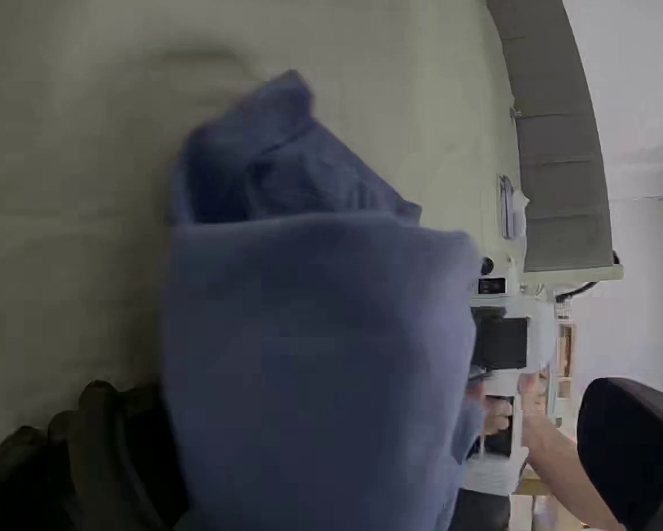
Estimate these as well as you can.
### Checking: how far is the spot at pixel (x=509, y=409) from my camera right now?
approximately 0.244 metres

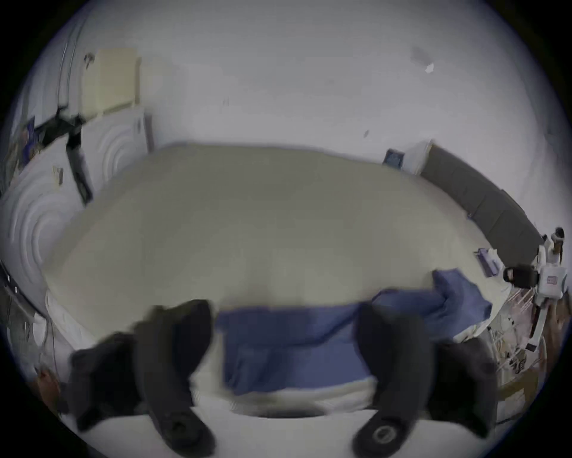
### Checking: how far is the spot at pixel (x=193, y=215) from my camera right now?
approximately 0.404 metres

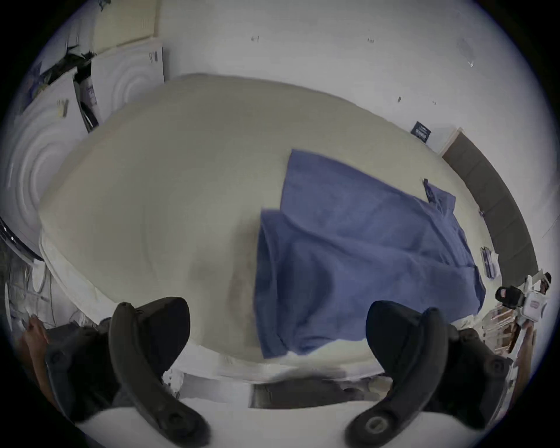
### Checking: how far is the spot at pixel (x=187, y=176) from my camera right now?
approximately 0.236 metres

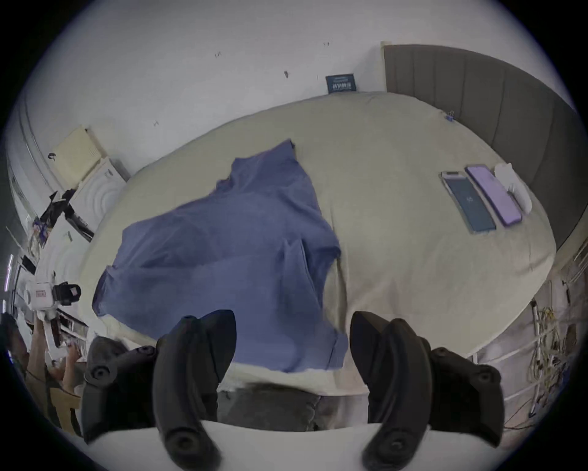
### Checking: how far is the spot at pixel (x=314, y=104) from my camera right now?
approximately 0.689 metres

